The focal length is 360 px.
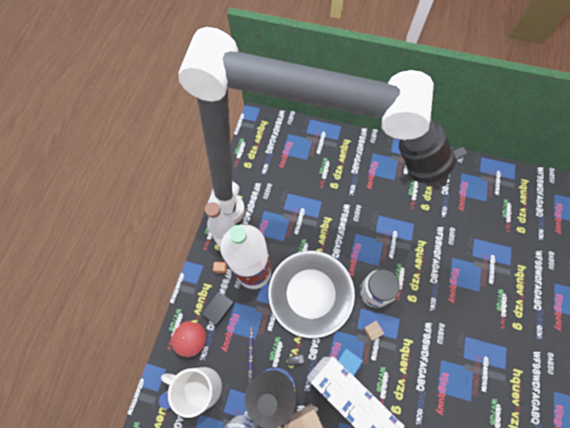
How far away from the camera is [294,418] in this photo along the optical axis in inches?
29.40

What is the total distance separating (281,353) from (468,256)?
0.541 m

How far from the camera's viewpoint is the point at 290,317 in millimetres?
882

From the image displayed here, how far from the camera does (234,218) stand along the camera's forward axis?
0.955 meters

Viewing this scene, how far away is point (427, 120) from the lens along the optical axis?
46.4cm

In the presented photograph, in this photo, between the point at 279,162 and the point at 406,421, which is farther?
the point at 279,162

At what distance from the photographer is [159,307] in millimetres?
1741

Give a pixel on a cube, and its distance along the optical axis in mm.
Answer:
(349, 361), 814 mm

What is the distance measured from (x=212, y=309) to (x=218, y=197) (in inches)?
10.69

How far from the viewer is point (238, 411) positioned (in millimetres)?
820

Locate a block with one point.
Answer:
[373, 331]

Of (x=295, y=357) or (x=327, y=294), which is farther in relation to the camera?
(x=327, y=294)

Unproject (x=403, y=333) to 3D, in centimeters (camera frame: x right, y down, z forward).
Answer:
(28.7, 28.8, 87.5)

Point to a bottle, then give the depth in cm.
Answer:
(247,255), 68.5 cm

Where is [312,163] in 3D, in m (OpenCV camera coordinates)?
(0.079, -0.146, 1.049)

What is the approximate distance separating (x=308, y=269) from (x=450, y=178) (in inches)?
19.06

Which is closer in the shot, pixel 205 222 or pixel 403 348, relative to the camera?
pixel 403 348

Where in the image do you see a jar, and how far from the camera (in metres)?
[379,288], 0.815 metres

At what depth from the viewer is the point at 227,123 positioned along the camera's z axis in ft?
1.932

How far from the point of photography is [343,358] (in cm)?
81.7

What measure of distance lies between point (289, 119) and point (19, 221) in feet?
5.426
